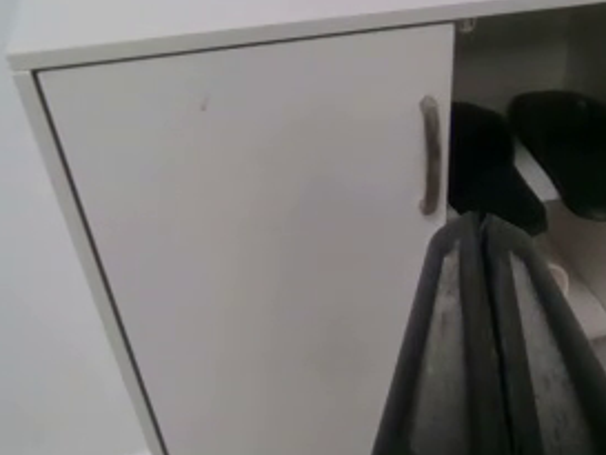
Estimate how far from the lens point (145, 120) is. Measure in millimetres. No need to be exact. Number only.
Answer: 447
Relative to the camera, is point (218, 231) farther off than point (547, 138)? True or false?
Answer: False
Checking: how far is point (134, 5) from my camera right now (millimetres)? No need to be exact. Number only.
Answer: 460
Give me the depth of point (129, 280). Measure in millimetres. No need to be exact. Number only.
Answer: 507
